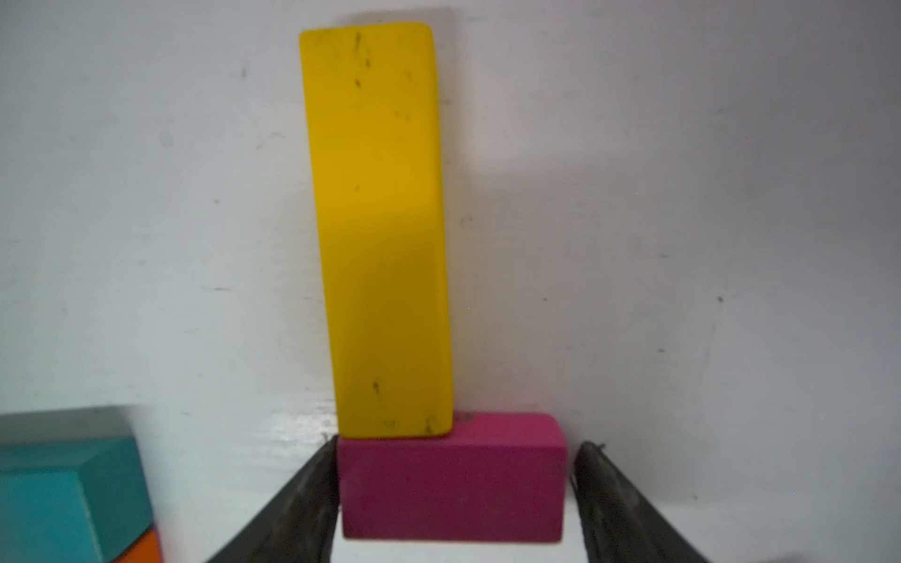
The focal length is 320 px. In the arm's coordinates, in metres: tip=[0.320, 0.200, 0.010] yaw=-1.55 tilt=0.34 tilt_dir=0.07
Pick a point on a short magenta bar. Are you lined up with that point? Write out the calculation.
Short magenta bar: at (453, 480)
Spot straight below the gripper: (466, 463)
Gap right in the picture ~ -0.004 m
Gap up in the picture ~ 0.002 m
Picture right, in the arm's axes = (cos(yaw), sin(yaw)) = (cos(-1.55), sin(-1.55)) = (0.021, -1.000)
Picture up, in the arm's axes = (-sin(yaw), cos(yaw)) = (1.000, 0.021)
Move = gap right * picture right + gap up * picture up = -0.004 * (0.021, -1.000) + 0.002 * (1.000, 0.021) = (0.002, 0.004) m
New position = tip + move = (0.320, 0.200) + (0.002, 0.004) = (0.322, 0.204) m
Distance to move = sqrt(0.002**2 + 0.004**2) = 0.004 m
Lined up (within 0.02 m)? 0.004 < 0.02, so yes
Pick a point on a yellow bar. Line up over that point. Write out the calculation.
Yellow bar: at (381, 229)
Spot straight below the gripper: (466, 463)
Gap right in the picture ~ -0.022 m
Gap up in the picture ~ 0.064 m
Picture right, in the arm's axes = (cos(yaw), sin(yaw)) = (cos(-1.55), sin(-1.55)) = (0.021, -1.000)
Picture up, in the arm's axes = (-sin(yaw), cos(yaw)) = (1.000, 0.021)
Move = gap right * picture right + gap up * picture up = -0.022 * (0.021, -1.000) + 0.064 * (1.000, 0.021) = (0.064, 0.023) m
New position = tip + move = (0.320, 0.200) + (0.064, 0.023) = (0.384, 0.223) m
Distance to move = sqrt(0.064**2 + 0.023**2) = 0.068 m
Already lined up (within 0.02 m)? 0.068 >= 0.02, so no
